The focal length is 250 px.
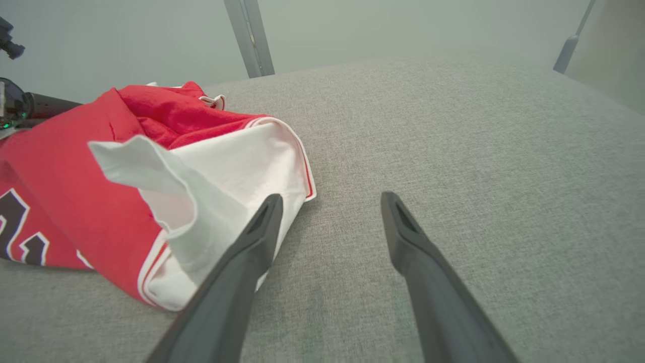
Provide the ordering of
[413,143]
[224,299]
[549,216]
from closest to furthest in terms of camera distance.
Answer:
[224,299]
[549,216]
[413,143]

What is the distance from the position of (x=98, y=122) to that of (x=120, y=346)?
0.18 meters

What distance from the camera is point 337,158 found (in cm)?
22.0

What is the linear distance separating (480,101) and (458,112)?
38 millimetres

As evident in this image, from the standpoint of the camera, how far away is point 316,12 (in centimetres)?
62.0

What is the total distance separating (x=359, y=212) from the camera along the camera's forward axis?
18.0 cm

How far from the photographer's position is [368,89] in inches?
12.18

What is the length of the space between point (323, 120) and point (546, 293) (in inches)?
8.67

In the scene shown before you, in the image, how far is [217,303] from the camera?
0.06 metres

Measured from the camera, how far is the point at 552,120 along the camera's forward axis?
9.20 inches

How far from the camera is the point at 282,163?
0.17 m

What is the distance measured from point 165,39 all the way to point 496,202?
30.48 inches

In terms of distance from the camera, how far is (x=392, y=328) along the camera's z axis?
0.437 ft

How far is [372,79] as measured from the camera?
1.096ft

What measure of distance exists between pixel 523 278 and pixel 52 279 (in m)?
0.31

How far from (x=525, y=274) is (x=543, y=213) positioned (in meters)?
0.05

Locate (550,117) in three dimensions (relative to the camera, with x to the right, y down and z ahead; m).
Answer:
(0.226, -0.064, 0.237)

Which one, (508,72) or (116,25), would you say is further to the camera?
(116,25)

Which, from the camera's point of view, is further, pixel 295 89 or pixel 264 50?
pixel 264 50

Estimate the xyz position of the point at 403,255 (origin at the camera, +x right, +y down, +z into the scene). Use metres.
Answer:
(0.027, 0.024, 0.082)

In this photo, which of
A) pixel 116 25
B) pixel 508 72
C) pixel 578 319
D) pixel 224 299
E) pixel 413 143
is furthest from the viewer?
pixel 116 25

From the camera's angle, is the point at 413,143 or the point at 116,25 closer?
the point at 413,143

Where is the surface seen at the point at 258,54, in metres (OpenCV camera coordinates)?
(-0.172, -0.348, 0.671)
